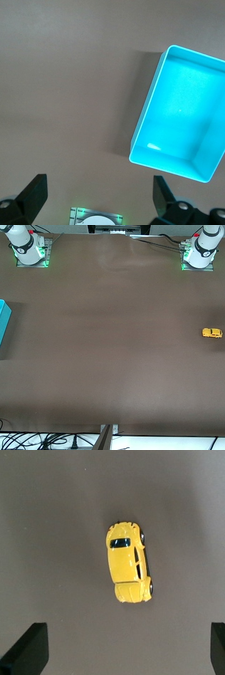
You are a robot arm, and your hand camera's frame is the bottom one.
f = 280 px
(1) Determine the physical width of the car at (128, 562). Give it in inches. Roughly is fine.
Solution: 2 inches
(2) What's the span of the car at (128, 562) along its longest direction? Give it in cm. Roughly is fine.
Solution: 10 centimetres
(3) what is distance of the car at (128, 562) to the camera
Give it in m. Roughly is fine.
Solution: 0.33 metres
